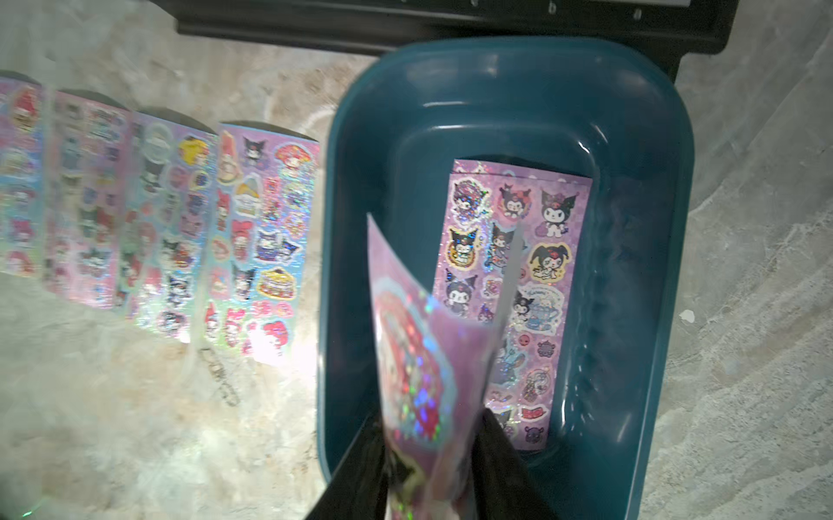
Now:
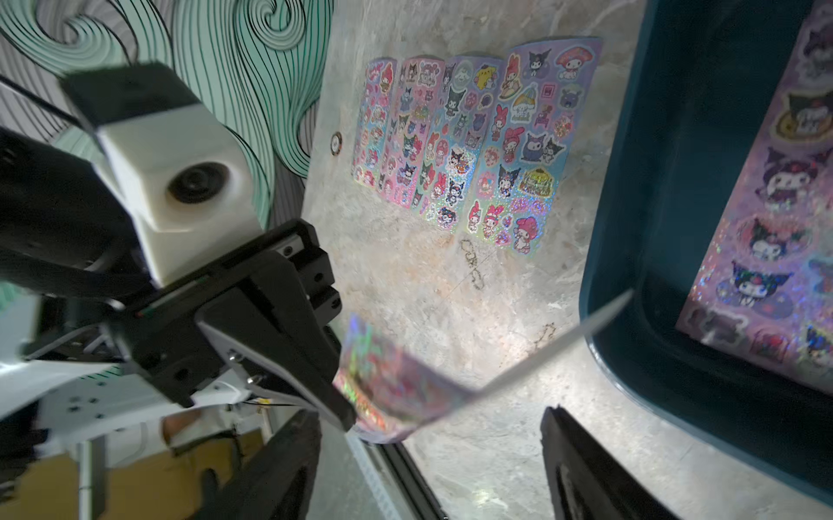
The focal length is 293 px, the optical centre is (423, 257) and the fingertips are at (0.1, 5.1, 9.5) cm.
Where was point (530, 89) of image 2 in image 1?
[251, 179]
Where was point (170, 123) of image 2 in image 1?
out of view
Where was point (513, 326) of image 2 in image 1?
[281, 441]
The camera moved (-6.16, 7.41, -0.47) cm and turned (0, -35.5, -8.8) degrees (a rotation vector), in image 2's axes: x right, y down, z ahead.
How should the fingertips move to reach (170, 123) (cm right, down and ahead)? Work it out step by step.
Match in image 1: out of view, so can't triangulate
Depth: about 10.4 cm
Right of the camera: about -9.0 cm
Down from the camera: about -4.4 cm
Offset = (right, down, depth) - fingertips = (-9.0, -4.4, 10.4) - (0.1, 5.1, 9.5) = (-9.1, -9.5, 0.9) cm
Between the fingers? no
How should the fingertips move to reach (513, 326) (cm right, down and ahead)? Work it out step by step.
Match in image 1: (281, 441)
Lens distortion: small, but non-square pixels can throw off triangulation
Depth: about 28.1 cm
Right of the camera: about 8.6 cm
Down from the camera: about 6.3 cm
Offset = (right, down, depth) - fingertips = (8.6, 6.3, 28.1) - (0.1, 5.1, 9.5) = (8.5, 1.2, 18.6) cm
Between the fingers? no
